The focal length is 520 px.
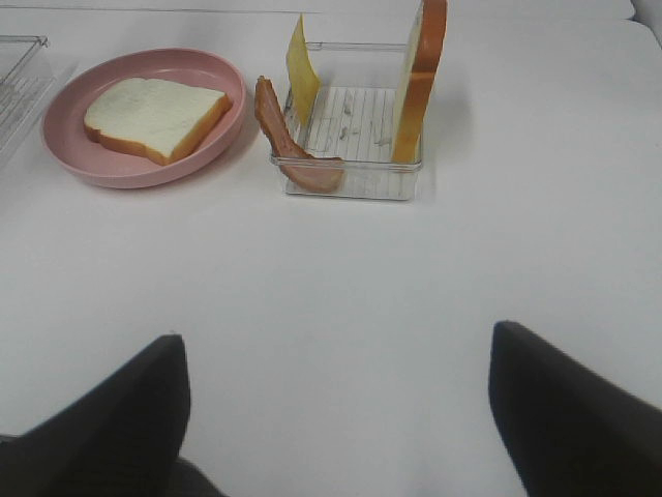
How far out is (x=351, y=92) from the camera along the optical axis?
58.3 cm

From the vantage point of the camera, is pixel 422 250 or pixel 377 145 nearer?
pixel 422 250

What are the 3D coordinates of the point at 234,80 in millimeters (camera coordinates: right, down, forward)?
(-106, -164, 567)

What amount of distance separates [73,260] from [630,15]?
705mm

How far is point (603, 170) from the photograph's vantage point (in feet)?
1.60

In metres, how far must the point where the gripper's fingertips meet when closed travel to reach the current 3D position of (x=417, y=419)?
0.25

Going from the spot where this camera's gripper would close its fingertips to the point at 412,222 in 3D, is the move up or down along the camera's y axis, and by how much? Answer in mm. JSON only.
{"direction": "up", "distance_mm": 38}

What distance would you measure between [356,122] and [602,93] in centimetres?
26.8

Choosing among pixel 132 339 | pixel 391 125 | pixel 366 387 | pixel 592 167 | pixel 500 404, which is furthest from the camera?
pixel 391 125

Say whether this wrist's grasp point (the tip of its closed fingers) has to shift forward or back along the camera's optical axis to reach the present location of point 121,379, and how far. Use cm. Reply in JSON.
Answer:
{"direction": "back", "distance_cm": 2.6}

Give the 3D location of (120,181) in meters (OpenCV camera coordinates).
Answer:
(-0.191, -0.044, 0.473)

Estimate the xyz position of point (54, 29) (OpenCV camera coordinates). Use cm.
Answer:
(-36.5, -26.5, 69.0)

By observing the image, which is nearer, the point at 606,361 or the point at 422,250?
the point at 606,361

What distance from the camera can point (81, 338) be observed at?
1.298ft

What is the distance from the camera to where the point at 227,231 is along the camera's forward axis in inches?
18.04

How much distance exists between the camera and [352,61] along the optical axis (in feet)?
1.89

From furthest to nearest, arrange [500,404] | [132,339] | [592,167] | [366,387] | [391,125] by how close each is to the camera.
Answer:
[391,125] > [592,167] > [132,339] > [366,387] > [500,404]

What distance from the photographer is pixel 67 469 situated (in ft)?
0.23

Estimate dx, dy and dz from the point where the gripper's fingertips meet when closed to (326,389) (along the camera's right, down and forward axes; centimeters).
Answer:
(-0.3, 8.0, 24.1)

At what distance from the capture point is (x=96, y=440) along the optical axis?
7.7cm

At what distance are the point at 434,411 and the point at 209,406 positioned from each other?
153mm

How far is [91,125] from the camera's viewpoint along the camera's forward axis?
0.52 m

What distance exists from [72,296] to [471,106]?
0.43 meters

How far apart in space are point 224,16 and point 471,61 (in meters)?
0.33

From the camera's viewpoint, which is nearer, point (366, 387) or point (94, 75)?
point (366, 387)

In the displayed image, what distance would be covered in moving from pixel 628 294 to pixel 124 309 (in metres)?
0.39

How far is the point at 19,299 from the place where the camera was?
421mm
